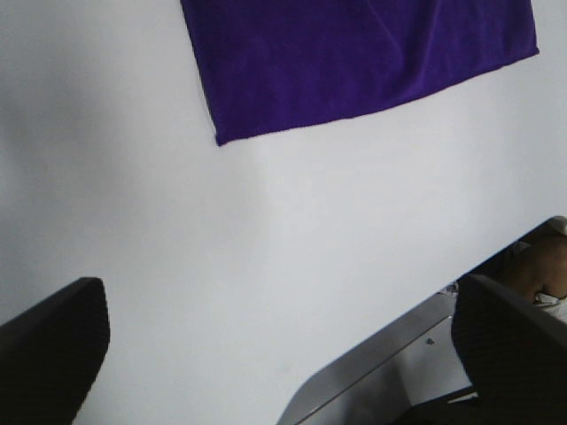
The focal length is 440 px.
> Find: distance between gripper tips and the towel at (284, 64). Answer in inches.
8.3 inches
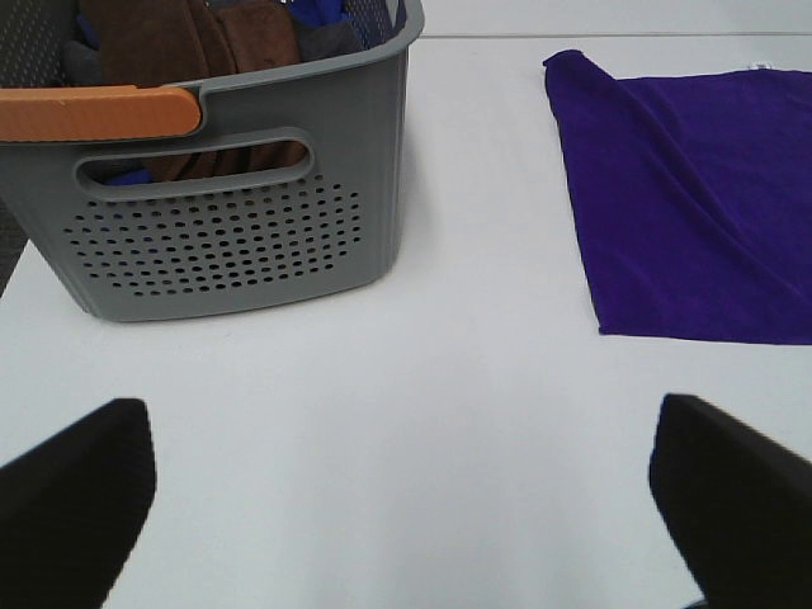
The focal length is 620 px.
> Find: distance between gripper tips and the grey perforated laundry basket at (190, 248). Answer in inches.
12.3 inches
